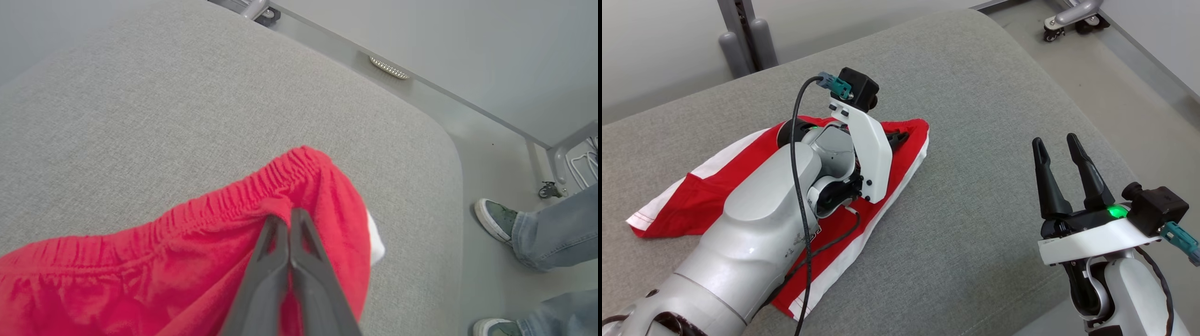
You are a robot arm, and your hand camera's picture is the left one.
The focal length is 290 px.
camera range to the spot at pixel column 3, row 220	18.2 centimeters
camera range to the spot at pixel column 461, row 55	86.5 centimeters
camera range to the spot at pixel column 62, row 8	51.8 centimeters
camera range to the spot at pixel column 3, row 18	43.1 centimeters
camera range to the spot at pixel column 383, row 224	27.9 centimeters
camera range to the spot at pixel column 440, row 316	25.3 centimeters
